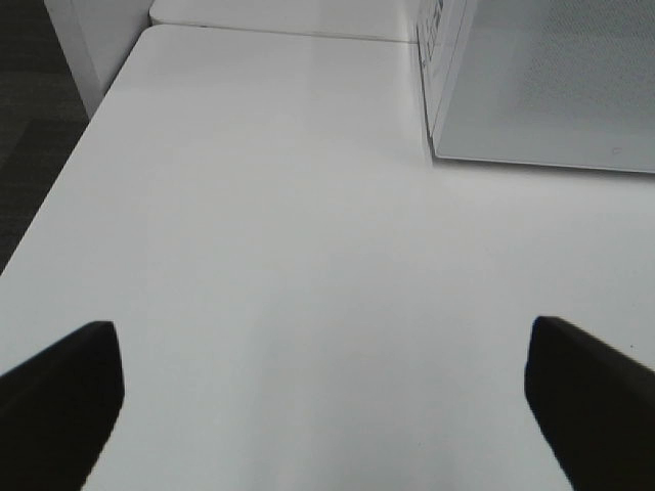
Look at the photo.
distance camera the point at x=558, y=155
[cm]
The distance between the lens and the point at x=558, y=155 is 50.1cm.
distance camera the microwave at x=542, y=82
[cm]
The distance between the lens and the microwave at x=542, y=82 is 44.1cm.
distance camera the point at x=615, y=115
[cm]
The distance between the lens and the point at x=615, y=115 is 46.2cm.
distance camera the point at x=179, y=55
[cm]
The distance between the lens and the point at x=179, y=55 is 63.5cm.
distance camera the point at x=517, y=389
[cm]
The distance between the lens and the point at x=517, y=389 is 36.1cm.
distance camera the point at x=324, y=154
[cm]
The distance between the lens and the point at x=324, y=154 is 52.2cm.
